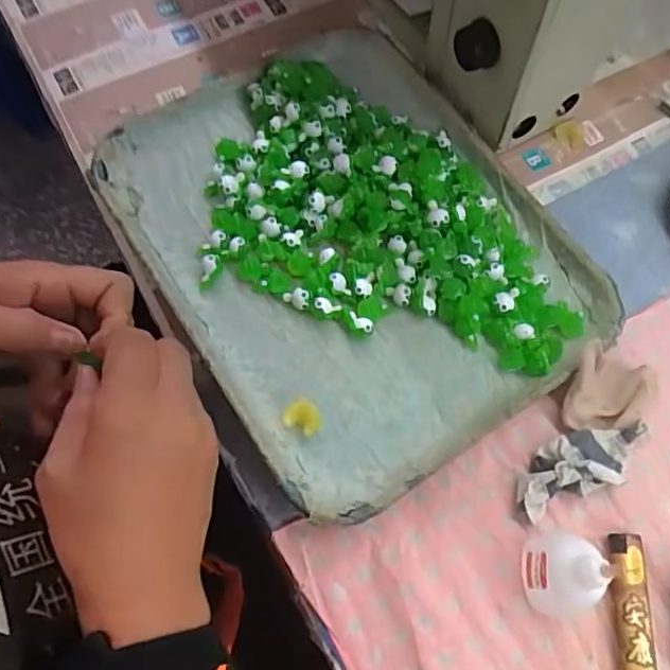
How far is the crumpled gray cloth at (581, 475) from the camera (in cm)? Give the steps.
Edge pixels: (515, 493), (645, 431)
Physical size ≈ 9.1 cm
Size in the image = √((645 - 515)² + (493 - 431)²) = 144 px
Focal length ≈ 600 px
Distance from the camera = focal length × physical size / size in the image = 600 × 9.1 / 144 = 37.9 cm
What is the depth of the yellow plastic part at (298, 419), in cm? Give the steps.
Edge pixels: (281, 417), (320, 417)
Physical size ≈ 2.6 cm
Size in the image = 320 - 281 = 39 px
Distance from the camera = focal length × physical size / size in the image = 600 × 2.6 / 39 = 40.0 cm
